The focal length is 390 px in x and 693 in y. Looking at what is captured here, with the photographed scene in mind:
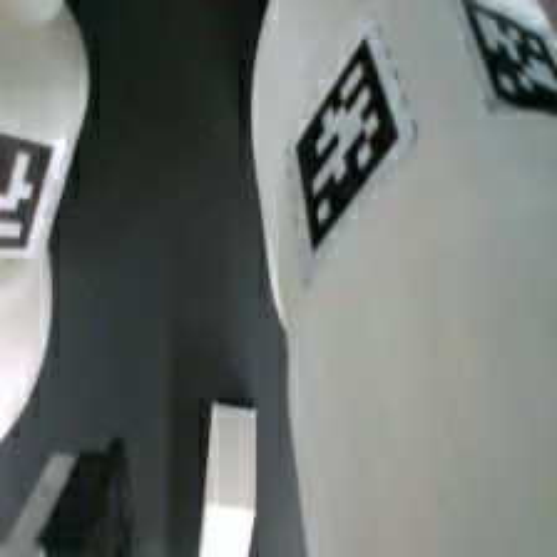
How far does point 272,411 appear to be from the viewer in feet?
0.628

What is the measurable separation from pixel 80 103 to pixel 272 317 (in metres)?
0.089

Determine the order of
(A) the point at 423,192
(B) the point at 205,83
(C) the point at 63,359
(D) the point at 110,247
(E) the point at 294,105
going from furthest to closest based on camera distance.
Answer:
1. (C) the point at 63,359
2. (D) the point at 110,247
3. (B) the point at 205,83
4. (E) the point at 294,105
5. (A) the point at 423,192

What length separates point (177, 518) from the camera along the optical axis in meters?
0.222

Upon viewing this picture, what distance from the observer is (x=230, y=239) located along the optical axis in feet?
0.499

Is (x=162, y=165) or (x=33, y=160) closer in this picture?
(x=33, y=160)

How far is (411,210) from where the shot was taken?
0.061 meters

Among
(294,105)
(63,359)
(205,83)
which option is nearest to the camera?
(294,105)

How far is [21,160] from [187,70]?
5.0cm

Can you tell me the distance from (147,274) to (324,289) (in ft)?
0.350

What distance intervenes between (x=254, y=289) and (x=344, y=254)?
9.7 centimetres

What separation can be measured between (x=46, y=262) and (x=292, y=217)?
3.33 inches

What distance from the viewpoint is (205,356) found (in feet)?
0.576

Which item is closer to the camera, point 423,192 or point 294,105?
point 423,192

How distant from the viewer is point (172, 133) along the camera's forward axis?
134 millimetres

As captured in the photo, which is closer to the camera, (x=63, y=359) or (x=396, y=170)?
(x=396, y=170)

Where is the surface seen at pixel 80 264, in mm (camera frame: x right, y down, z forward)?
(-78, -2, 153)

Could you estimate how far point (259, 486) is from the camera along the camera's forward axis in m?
0.214

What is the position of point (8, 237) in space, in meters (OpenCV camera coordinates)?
(-0.070, -0.005, 0.101)

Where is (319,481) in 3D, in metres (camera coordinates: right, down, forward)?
(0.006, 0.020, 0.067)

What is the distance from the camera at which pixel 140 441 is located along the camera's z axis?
0.641 feet

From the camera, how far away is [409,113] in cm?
6.7

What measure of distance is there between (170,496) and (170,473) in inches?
0.48
